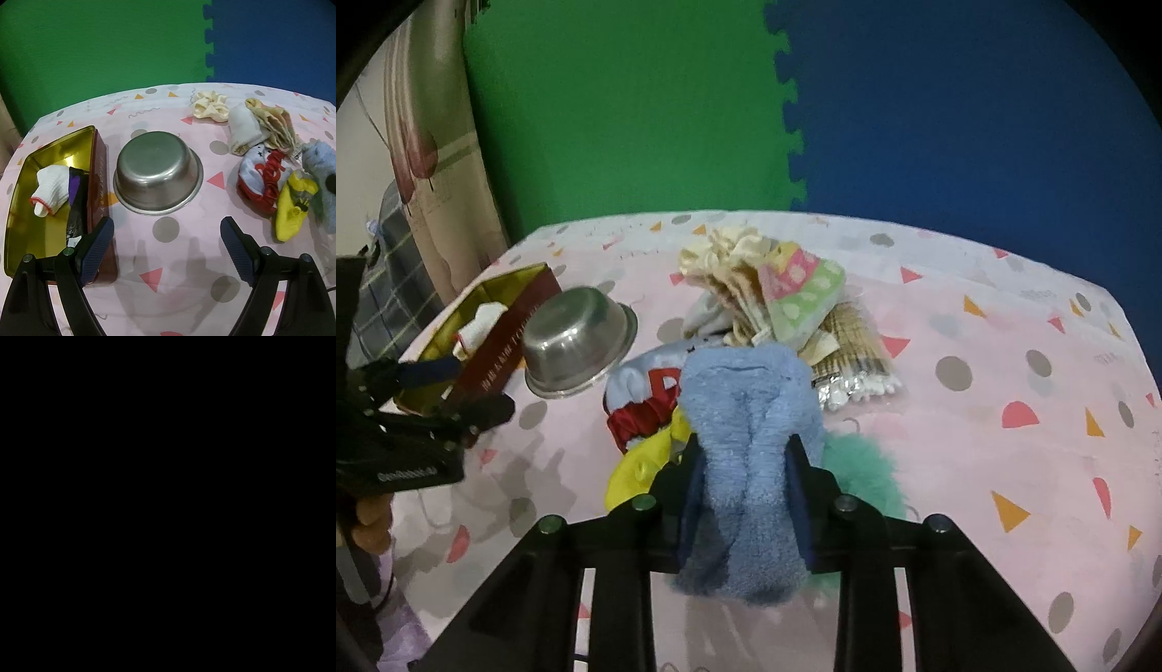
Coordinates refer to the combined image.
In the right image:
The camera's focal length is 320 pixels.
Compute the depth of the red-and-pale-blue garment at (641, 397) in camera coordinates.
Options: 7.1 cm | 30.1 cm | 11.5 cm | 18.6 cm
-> 18.6 cm
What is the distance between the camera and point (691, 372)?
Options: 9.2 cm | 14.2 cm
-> 14.2 cm
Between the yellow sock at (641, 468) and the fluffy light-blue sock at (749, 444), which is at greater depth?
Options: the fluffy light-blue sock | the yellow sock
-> the yellow sock
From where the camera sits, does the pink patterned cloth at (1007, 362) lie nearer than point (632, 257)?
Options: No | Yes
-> Yes
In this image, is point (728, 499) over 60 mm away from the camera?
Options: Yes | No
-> Yes
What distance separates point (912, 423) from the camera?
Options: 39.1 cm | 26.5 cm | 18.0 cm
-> 18.0 cm
